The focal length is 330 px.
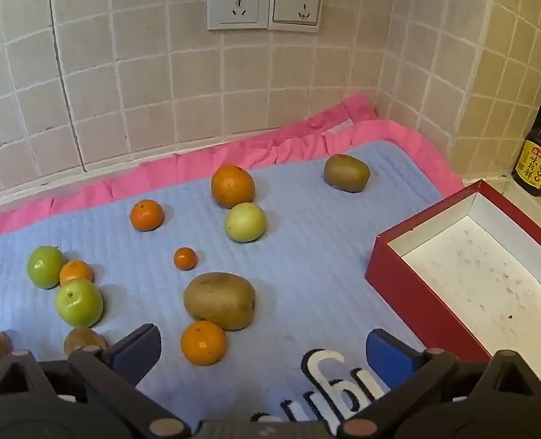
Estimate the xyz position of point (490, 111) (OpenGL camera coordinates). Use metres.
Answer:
(0.353, 0.183, -0.429)

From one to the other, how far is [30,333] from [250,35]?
47.2cm

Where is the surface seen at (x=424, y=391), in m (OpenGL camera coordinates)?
(0.036, -0.039, -0.063)

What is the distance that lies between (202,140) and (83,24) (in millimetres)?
266

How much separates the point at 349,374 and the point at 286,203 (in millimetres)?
246

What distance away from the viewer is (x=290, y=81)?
1.653 feet

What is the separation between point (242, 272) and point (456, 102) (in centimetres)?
39.0

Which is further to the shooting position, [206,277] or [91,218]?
[91,218]

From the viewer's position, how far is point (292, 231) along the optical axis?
407 millimetres

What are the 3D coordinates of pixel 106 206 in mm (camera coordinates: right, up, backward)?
(-225, 21, -419)

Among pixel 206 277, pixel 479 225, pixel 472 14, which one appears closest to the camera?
pixel 206 277

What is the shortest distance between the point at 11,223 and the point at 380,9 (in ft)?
2.226

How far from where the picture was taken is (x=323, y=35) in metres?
0.466

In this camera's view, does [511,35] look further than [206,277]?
Yes

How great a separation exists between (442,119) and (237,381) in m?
0.463

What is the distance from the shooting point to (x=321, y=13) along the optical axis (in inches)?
17.39

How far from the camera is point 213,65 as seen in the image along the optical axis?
1.445 ft

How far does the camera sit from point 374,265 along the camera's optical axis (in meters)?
0.335

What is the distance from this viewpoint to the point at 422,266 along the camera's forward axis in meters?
0.371

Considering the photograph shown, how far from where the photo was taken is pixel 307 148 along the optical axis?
529 millimetres

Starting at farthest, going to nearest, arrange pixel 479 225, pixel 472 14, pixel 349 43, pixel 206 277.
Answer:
1. pixel 349 43
2. pixel 479 225
3. pixel 472 14
4. pixel 206 277

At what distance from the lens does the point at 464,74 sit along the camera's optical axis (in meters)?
0.386
